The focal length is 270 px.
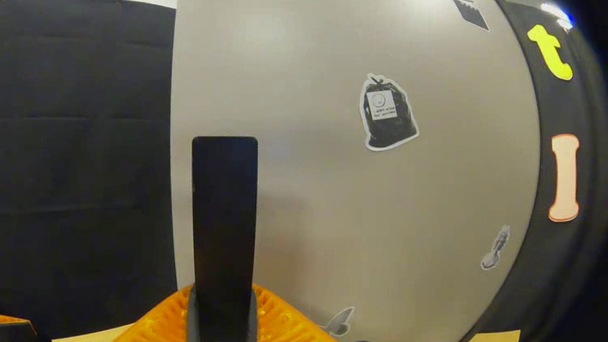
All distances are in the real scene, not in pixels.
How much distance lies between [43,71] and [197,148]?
578mm

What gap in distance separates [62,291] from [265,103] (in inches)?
25.32

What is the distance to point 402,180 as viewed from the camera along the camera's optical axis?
0.508ft

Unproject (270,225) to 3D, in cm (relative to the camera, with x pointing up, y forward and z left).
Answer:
(-4.1, 16.6, 2.1)

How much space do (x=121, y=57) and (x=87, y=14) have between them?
0.187 m

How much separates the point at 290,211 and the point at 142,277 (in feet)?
1.999

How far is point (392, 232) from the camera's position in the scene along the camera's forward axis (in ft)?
0.511

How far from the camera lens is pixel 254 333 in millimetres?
85

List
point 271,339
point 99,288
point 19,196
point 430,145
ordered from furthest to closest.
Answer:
1. point 99,288
2. point 19,196
3. point 430,145
4. point 271,339

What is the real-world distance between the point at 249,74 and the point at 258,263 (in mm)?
148

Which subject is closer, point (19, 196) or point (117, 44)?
point (19, 196)

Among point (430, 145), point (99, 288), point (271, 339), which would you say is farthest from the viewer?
point (99, 288)

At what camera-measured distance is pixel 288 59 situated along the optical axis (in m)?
0.162

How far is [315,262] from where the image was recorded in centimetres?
16.3

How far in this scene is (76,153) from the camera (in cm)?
39.6

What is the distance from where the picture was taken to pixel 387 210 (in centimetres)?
15.6

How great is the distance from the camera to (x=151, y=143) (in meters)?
0.562

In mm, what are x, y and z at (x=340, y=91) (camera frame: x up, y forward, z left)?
(56, 159, -26)

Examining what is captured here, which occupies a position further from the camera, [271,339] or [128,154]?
[128,154]

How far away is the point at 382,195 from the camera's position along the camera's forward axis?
0.157 metres

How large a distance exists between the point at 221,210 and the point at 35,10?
29.30 inches

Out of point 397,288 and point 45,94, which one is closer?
point 397,288

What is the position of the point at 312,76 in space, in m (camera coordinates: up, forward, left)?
(0.070, 0.161, -0.009)
